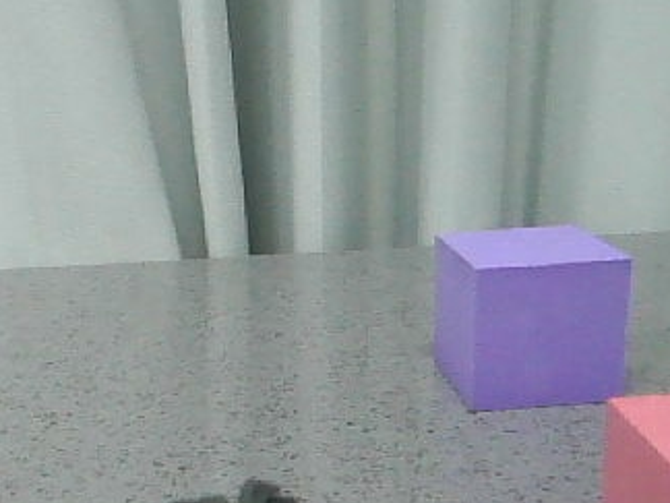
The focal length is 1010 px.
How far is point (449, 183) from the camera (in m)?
0.660
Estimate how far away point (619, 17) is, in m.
0.631
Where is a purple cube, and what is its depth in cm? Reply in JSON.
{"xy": [532, 299], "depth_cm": 39.2}
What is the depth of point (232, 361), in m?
0.477
